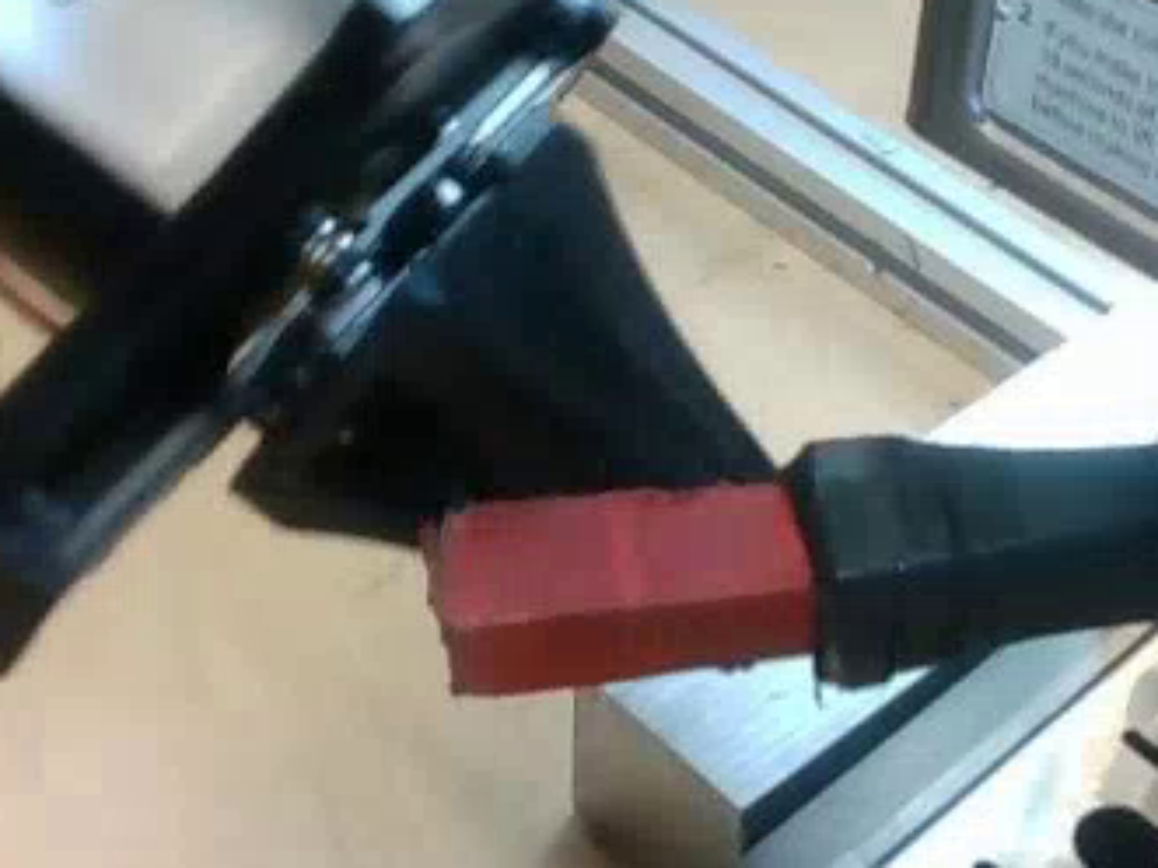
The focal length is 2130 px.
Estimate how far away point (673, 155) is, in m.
0.643
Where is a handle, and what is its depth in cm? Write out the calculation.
Location: (1054, 544)
Edge pixels: (973, 449), (1005, 646)
Span in pixels = √((1005 − 973)² + (646 − 449)²) = 200 px
True span ≈ 3.0 cm
Distance = focal length × true span / span in pixels = 2130 × 3.0 / 200 = 31.9 cm
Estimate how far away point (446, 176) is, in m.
0.280
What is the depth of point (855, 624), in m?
0.302
